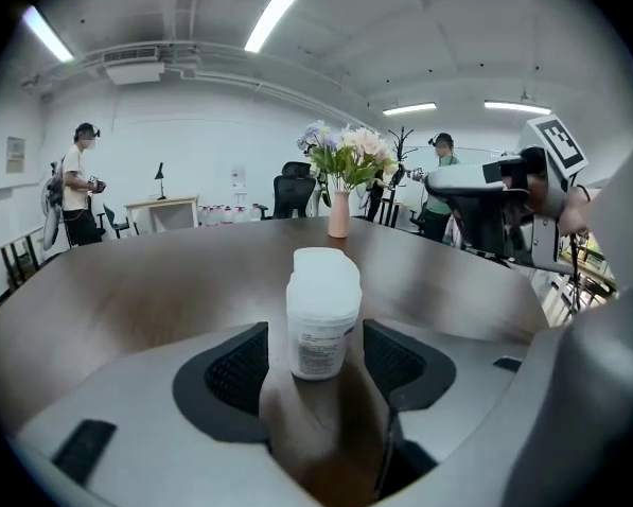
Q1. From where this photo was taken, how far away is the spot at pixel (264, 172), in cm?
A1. 282.9 cm

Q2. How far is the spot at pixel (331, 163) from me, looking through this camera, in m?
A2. 0.366 m

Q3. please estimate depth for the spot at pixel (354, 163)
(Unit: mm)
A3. 340 mm

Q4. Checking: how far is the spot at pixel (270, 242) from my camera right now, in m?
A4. 0.378 m

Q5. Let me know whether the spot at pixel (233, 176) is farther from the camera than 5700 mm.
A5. No

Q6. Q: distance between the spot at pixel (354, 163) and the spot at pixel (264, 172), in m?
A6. 3.050 m

